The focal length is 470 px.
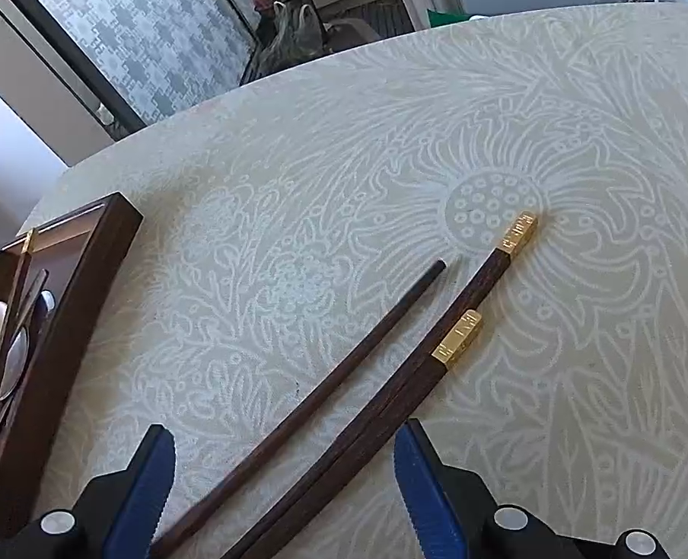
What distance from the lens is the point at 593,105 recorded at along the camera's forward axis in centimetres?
20.8

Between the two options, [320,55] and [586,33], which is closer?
[586,33]

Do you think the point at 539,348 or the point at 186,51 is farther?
the point at 186,51

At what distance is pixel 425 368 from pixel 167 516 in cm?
11.9

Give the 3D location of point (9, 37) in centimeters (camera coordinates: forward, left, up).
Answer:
(57.3, 55.5, 43.5)

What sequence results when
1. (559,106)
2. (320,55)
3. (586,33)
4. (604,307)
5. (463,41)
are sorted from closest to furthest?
(604,307), (559,106), (586,33), (463,41), (320,55)

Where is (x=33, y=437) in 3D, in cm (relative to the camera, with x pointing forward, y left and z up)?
(20.2, 16.7, -8.5)

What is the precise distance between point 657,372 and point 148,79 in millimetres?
1173

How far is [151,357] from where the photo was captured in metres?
0.222

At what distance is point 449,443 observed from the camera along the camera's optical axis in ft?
0.474

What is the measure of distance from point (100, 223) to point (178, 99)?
3.240ft

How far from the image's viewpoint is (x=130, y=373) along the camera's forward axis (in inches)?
8.72

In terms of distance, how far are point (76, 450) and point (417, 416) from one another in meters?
0.177

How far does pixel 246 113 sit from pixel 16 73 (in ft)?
1.879

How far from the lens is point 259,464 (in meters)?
0.164

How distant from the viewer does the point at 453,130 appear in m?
0.235

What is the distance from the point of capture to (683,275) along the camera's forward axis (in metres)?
0.142

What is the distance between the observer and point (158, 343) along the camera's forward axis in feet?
0.744

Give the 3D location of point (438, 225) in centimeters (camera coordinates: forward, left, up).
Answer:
(20.1, -4.2, 2.4)

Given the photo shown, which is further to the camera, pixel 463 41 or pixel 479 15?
pixel 479 15

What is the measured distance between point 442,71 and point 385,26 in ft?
5.329

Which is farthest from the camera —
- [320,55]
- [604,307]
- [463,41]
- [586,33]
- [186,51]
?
[320,55]

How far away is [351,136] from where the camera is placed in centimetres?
26.6
